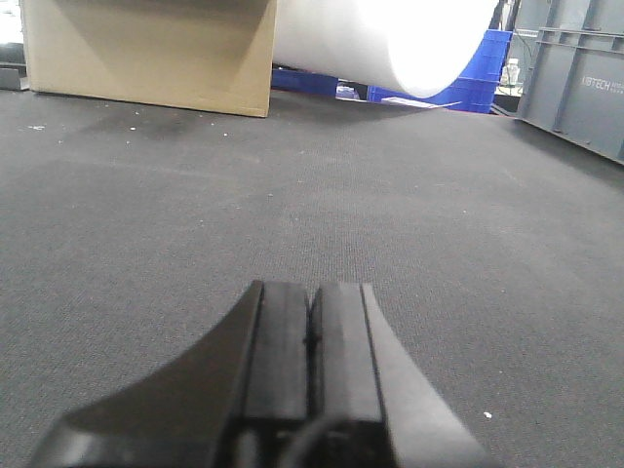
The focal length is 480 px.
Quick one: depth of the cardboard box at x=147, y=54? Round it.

91 cm

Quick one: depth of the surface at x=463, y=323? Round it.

37 cm

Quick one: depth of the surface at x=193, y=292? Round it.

37 cm

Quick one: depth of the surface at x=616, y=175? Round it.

84 cm

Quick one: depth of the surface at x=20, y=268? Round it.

37 cm

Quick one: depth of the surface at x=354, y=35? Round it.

101 cm

